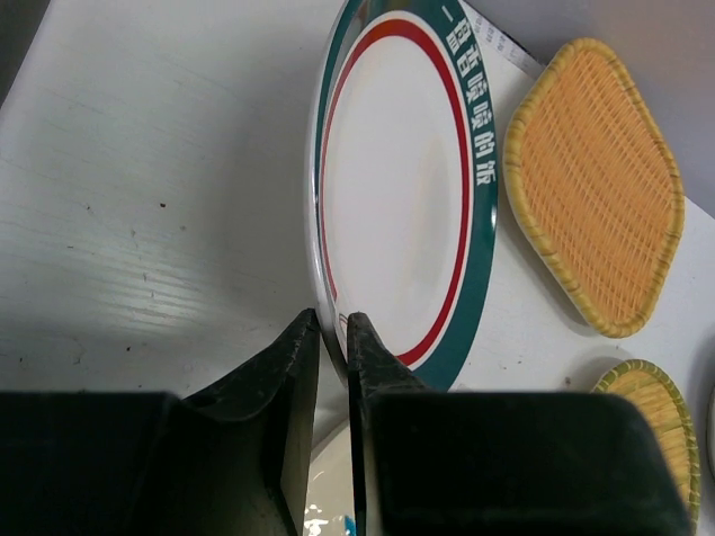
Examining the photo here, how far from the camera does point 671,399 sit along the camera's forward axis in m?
0.37

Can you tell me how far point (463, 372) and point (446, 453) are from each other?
9.99 inches

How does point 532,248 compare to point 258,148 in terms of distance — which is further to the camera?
point 532,248

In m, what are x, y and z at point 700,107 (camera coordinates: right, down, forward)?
(0.298, -0.139, 0.386)

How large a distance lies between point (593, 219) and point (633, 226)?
1.96 inches

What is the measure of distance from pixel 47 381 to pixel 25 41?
0.416 ft

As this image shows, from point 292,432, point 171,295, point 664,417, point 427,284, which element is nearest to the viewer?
point 292,432

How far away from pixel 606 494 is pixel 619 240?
0.39 meters

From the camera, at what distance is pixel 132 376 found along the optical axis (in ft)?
0.58

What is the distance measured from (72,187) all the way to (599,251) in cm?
35.0

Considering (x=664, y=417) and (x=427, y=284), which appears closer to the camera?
(x=427, y=284)

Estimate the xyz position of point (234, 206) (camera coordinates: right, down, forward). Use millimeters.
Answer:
(-58, -29, 207)

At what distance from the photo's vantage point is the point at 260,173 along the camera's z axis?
0.22 meters

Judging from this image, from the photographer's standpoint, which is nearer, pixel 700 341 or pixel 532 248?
pixel 532 248

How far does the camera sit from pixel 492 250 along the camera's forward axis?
0.26 m

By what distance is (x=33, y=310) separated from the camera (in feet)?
0.53

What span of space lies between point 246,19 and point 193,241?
117mm

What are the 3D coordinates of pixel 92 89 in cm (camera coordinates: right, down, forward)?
(-11.0, -7.4, 18.0)

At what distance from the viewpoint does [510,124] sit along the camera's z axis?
0.949 ft

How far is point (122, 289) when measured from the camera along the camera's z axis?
0.18 meters

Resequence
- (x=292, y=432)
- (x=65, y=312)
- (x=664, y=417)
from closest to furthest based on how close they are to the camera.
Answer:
(x=292, y=432), (x=65, y=312), (x=664, y=417)

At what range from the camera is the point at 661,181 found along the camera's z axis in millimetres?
391

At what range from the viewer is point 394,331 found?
0.22 metres
